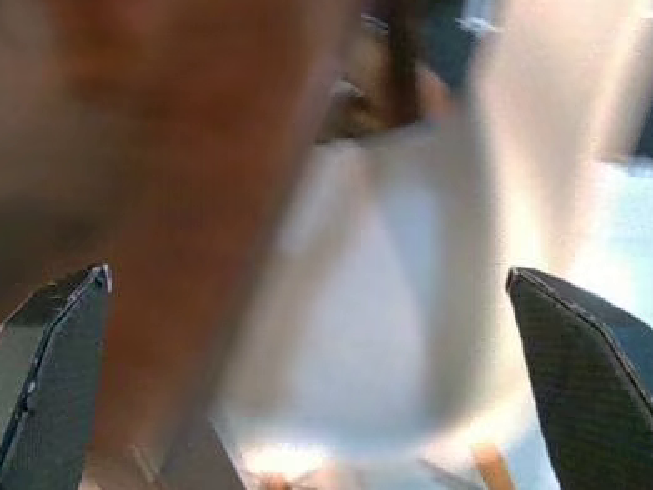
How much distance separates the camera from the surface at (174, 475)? 28.5 centimetres from the camera.
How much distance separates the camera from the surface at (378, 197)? 77.3 centimetres from the camera.
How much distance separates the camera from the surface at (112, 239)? 32.4 centimetres from the camera.
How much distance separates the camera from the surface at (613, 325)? 9.1 centimetres from the camera.
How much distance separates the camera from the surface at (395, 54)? 89.1 centimetres from the camera.
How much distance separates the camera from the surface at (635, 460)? 8.1 centimetres from the camera.
